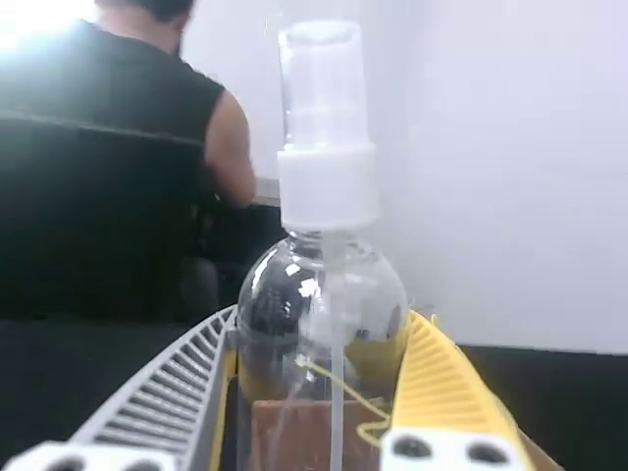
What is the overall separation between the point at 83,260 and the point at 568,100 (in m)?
0.921

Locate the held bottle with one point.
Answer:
[319, 295]

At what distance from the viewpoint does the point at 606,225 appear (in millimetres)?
825

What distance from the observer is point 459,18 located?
1.027 m

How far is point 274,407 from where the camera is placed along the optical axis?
0.340 feet

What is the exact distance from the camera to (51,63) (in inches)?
23.14

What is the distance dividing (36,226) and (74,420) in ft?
1.230

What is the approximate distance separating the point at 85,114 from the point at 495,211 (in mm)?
821

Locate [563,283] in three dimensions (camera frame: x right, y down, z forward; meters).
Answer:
(0.511, 0.105, 0.879)

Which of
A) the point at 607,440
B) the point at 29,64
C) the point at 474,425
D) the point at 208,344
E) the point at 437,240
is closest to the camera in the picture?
the point at 474,425

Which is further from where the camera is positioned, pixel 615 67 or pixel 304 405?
pixel 615 67

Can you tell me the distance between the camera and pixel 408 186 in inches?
45.65

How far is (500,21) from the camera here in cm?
97.3

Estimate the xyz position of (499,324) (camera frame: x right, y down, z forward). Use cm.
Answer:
(43.8, 21.1, 99.8)

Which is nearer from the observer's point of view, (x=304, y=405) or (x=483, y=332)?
(x=304, y=405)

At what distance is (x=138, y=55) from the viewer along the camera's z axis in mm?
617

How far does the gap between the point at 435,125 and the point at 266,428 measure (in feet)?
3.504

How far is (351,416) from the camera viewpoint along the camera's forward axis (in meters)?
0.102
